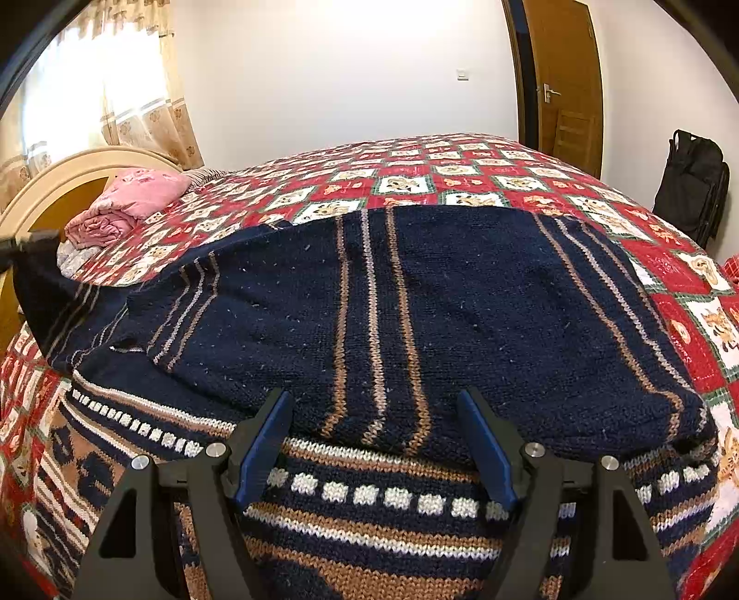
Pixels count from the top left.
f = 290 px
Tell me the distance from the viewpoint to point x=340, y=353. 5.4 inches
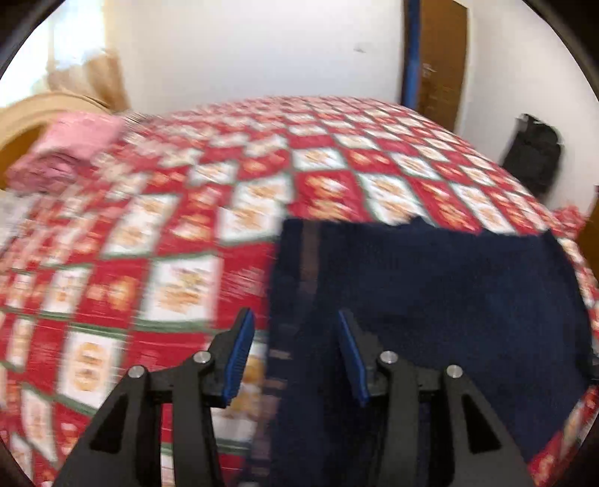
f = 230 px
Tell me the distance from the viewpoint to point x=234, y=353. 3.2 inches
